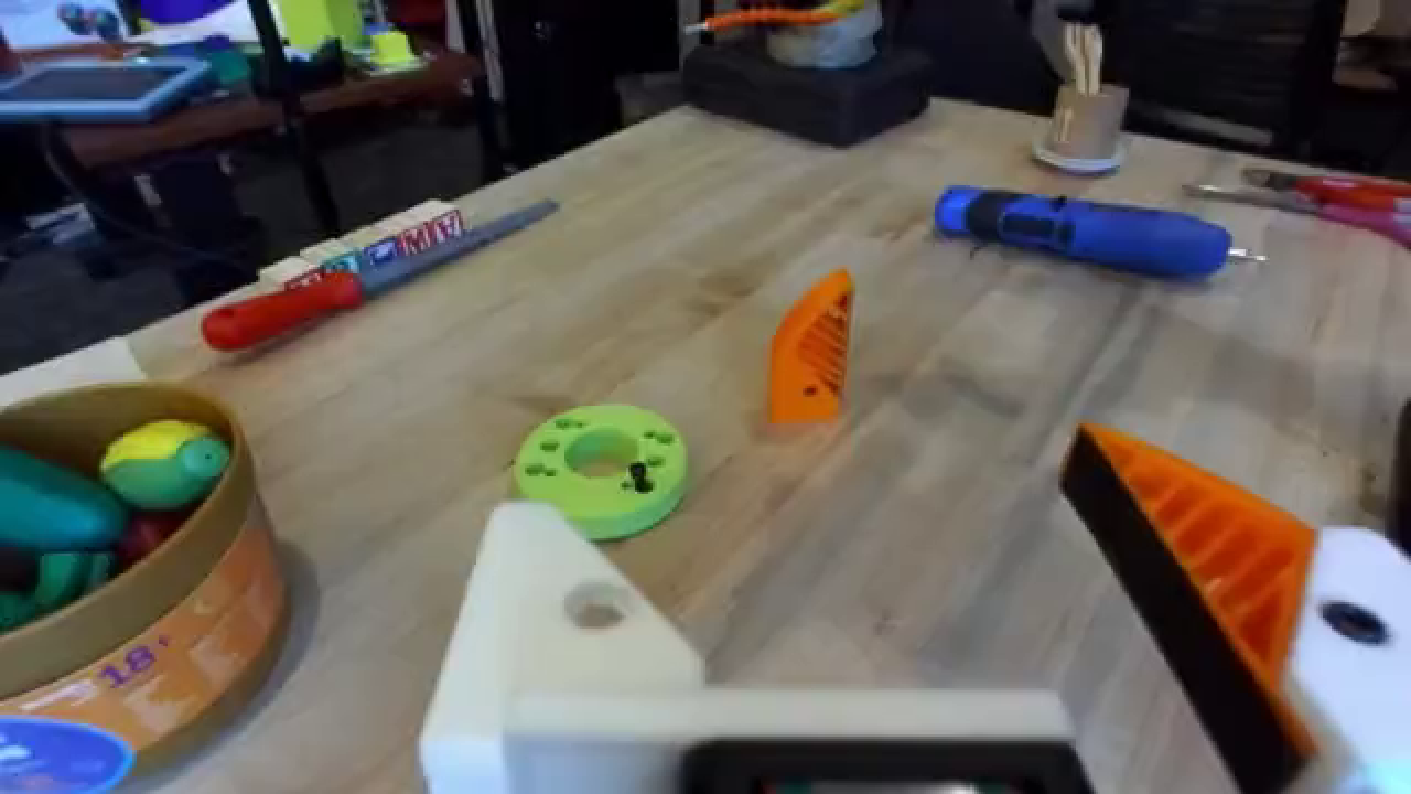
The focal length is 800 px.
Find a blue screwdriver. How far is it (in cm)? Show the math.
Position in the image: (1083, 232)
Opposite edges: (936, 212), (1249, 256)
Span in pixels = √((1249 − 936)² + (256 − 212)²) = 316 px
Actual span ≈ 23.3 cm
Distance from the camera = focal length × actual span ÷ span in pixels = 800 × 23.3 ÷ 316 = 59.0 cm
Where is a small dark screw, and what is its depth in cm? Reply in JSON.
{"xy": [640, 468], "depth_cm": 39.8}
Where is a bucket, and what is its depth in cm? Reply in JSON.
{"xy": [133, 596], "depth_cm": 25.3}
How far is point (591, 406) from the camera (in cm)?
44.9
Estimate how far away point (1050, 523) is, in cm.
39.8
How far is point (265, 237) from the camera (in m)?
2.735
